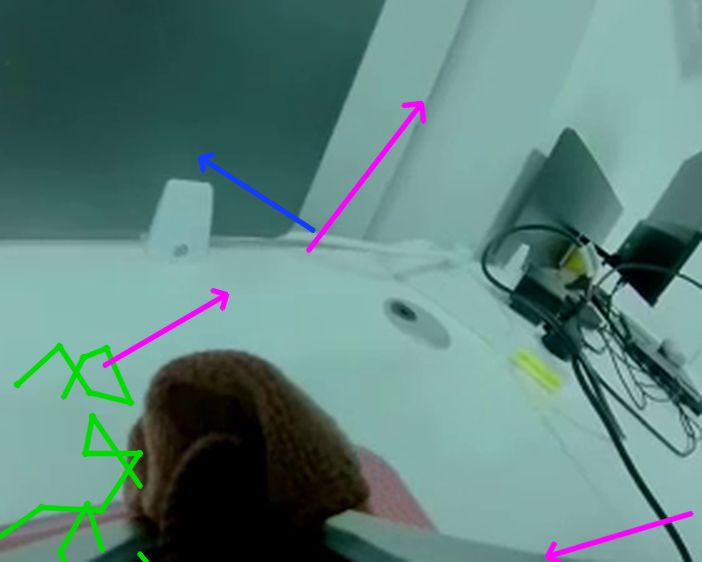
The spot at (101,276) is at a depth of 19 centimetres.
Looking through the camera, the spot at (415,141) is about 76 centimetres away.
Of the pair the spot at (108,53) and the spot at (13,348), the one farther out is the spot at (108,53).
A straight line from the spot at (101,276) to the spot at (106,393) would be 9 centimetres long.
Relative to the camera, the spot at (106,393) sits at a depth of 13 centimetres.
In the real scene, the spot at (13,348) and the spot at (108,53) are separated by 16 centimetres, point to point.
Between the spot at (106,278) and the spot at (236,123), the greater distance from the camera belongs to the spot at (236,123).
